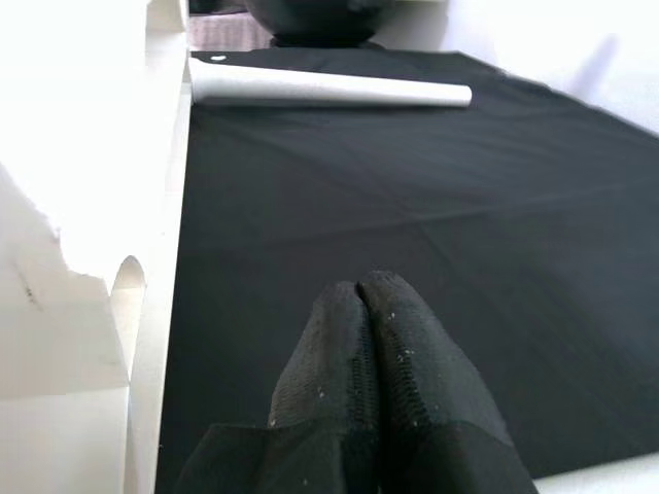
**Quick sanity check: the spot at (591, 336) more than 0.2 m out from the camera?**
yep

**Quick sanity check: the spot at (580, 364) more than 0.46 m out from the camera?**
nope

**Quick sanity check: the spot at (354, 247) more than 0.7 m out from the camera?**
nope

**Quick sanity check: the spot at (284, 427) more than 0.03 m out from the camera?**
yep

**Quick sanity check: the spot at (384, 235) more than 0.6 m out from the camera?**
nope

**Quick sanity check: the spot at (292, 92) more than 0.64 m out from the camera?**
nope

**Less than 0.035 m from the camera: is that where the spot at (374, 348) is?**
nope

